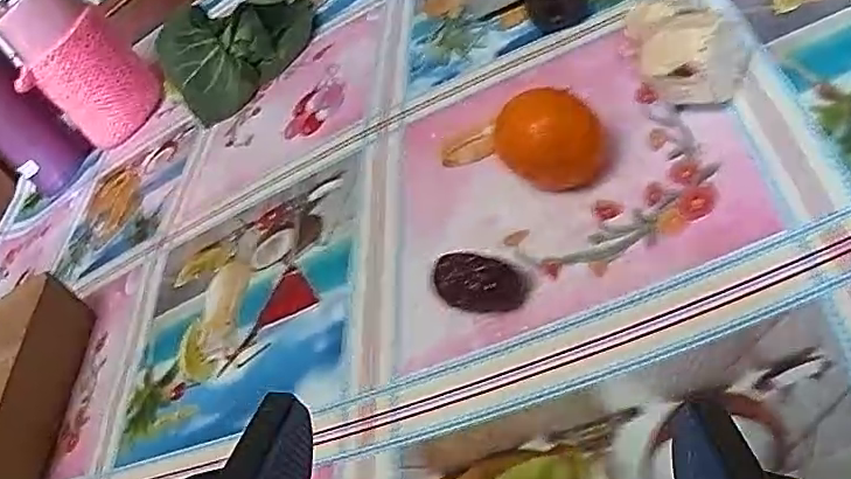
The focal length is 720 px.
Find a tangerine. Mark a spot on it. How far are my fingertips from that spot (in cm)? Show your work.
Where the fingertips would meet: pixel (495, 416), depth ≈ 12.9 cm
Tangerine: pixel (548, 137), depth ≈ 21.7 cm
Forward = object depth - fingertip depth = 21.7 - 12.9 = 8.8 cm
Right of the fingertips ≈ 1.7 cm
Down from the fingertips ≈ -6.1 cm
Total distance = √(forward² + right² + down²) = √(8.8² + 1.7² + (-6.1)²) = 10.8 cm
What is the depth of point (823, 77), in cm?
21.1
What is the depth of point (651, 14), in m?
0.238
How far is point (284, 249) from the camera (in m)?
0.295
